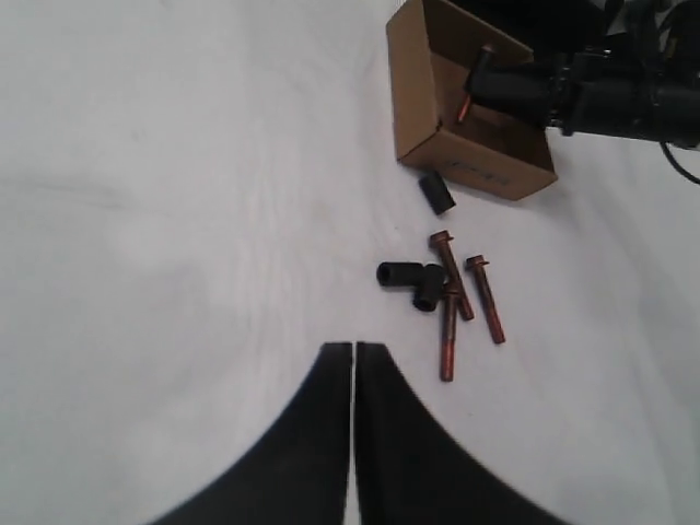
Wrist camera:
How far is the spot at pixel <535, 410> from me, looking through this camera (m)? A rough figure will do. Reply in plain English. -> In camera coordinates, the spot at pixel <535, 410> has a depth of 0.44 m.
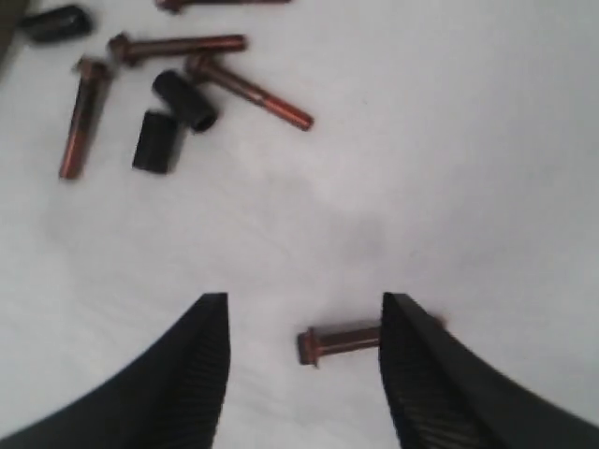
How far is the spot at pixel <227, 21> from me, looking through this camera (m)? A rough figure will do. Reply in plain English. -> In camera coordinates, the spot at pixel <227, 21> has a depth of 0.26 m.
